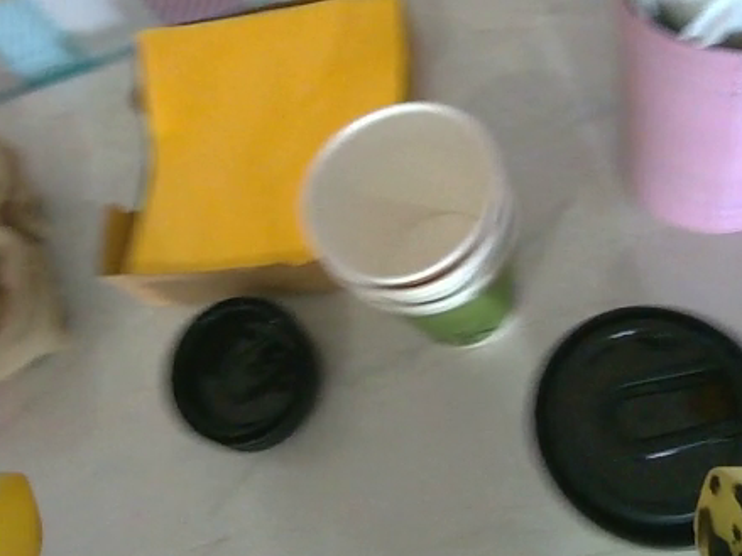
> To centre the yellow-topped box at [249, 92] in a zoomed-in view, which direction should the view window pan, left or right?
left
> If the yellow-topped box at [249, 92] swapped spots with whatever lies at the centre of the frame, would the centre item head left or right?
left
> Hit the black lid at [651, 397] sideways toward the nearest side edge of the frame. Which way is that, right or left?
right
